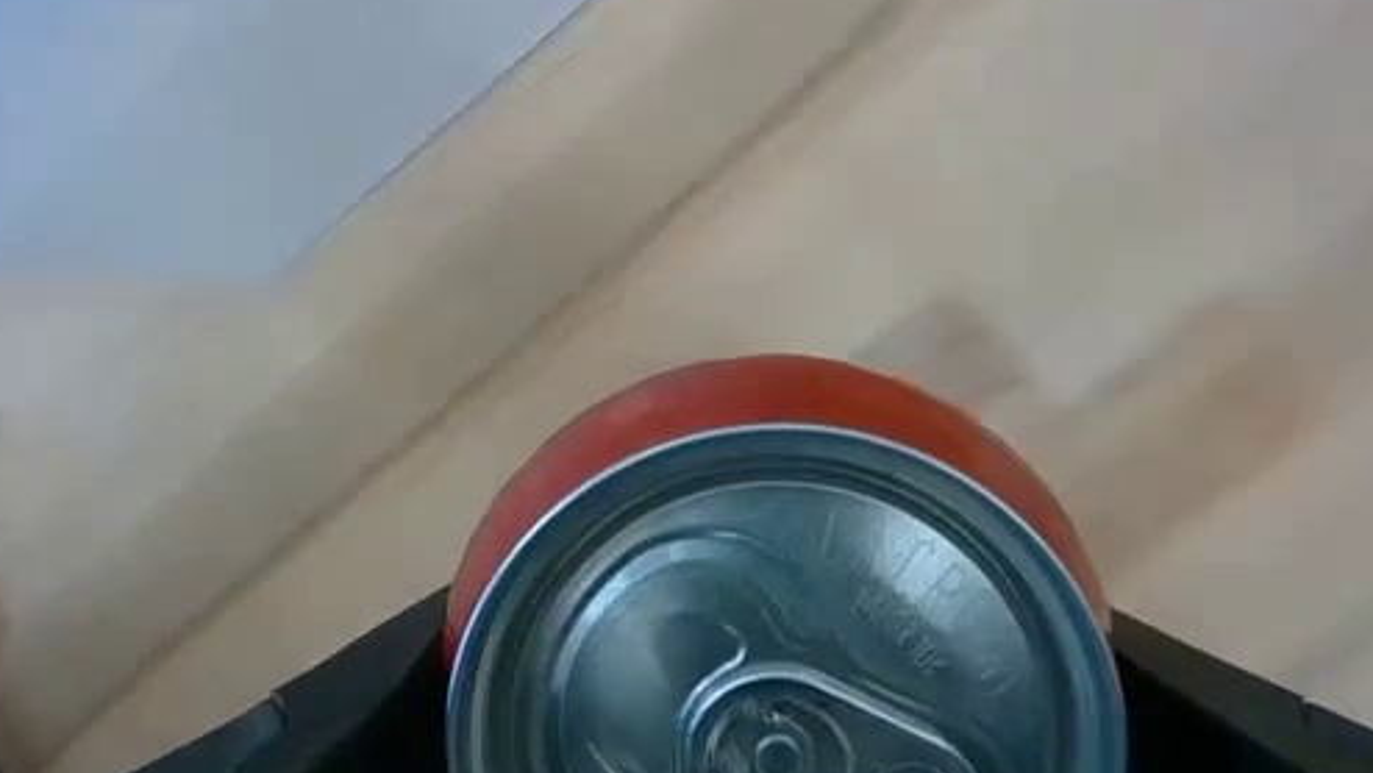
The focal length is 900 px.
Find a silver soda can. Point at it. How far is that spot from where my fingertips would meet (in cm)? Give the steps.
Where the fingertips would meet: pixel (761, 625), depth ≈ 11.0 cm
Silver soda can: pixel (790, 738), depth ≈ 7.9 cm
Ahead = object depth - fingertip depth = 7.9 - 11.0 = -3.1 cm
Right of the fingertips ≈ 0.0 cm
Down from the fingertips ≈ 0.5 cm
Total distance = √(ahead² + right² + down²) = √((-3.1)² + 0.0² + 0.5²) = 3.1 cm
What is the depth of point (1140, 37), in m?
0.210
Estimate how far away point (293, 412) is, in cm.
23.2
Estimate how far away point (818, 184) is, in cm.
21.8
